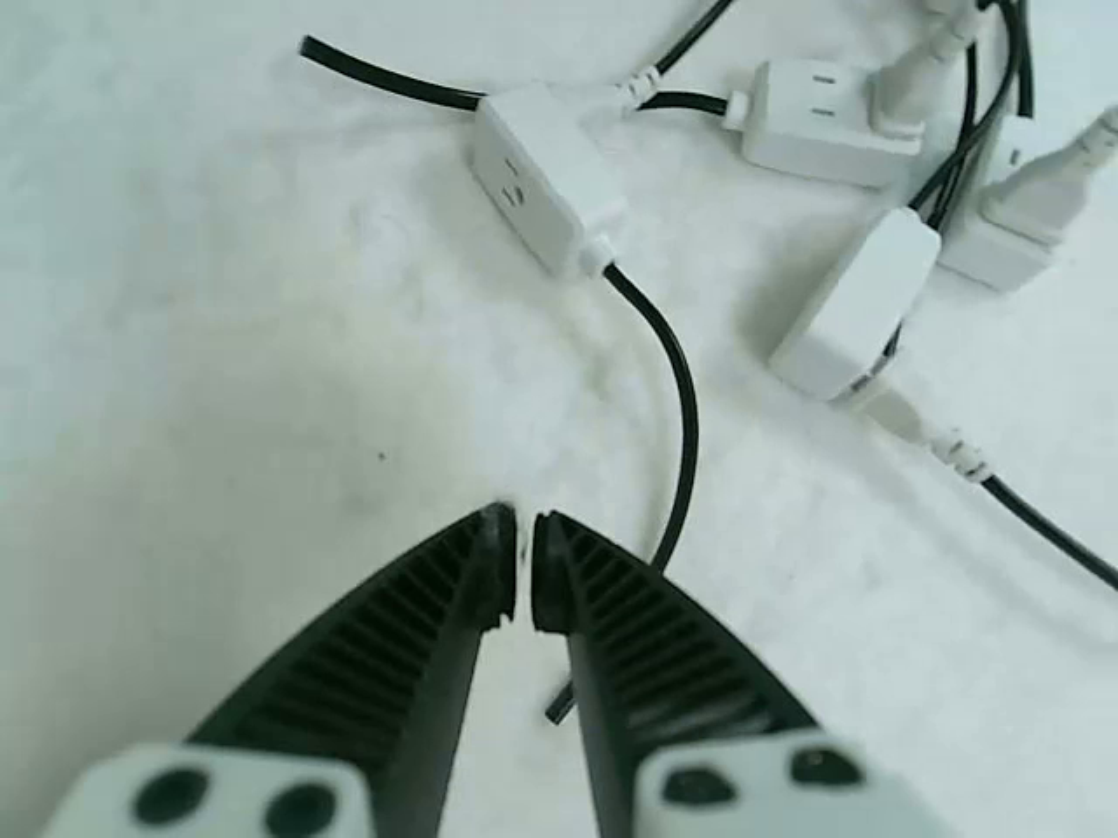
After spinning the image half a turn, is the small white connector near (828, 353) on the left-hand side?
yes
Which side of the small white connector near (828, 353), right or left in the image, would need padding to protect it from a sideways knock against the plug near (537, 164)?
left
